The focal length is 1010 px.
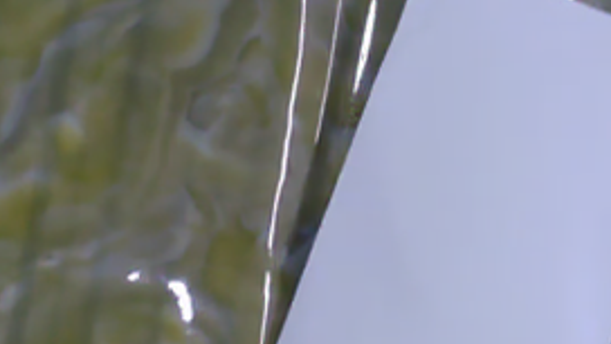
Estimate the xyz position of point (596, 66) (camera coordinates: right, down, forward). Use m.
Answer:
(0.181, -0.065, 0.647)

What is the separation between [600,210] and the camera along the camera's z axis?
2.143 feet

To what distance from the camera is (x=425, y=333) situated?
0.634 meters

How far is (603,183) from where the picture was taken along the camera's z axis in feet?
2.141

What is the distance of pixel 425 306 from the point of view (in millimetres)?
633

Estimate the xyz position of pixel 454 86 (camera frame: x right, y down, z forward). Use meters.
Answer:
(0.091, -0.052, 0.628)

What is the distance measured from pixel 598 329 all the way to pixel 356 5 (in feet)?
0.852

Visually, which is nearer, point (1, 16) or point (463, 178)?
point (1, 16)

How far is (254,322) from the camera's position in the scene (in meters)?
0.611

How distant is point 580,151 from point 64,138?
0.319 m

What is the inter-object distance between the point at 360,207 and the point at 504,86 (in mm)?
116

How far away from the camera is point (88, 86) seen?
0.585m

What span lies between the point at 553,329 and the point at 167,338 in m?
0.247

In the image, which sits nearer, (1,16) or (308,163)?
(1,16)

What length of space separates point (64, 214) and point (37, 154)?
38 millimetres

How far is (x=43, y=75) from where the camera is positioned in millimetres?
580

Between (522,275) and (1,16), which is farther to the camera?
(522,275)

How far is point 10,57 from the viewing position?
575 millimetres

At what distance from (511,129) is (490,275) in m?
0.092

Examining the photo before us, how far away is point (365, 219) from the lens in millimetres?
621

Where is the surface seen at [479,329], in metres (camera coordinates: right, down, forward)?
(0.110, 0.099, 0.641)
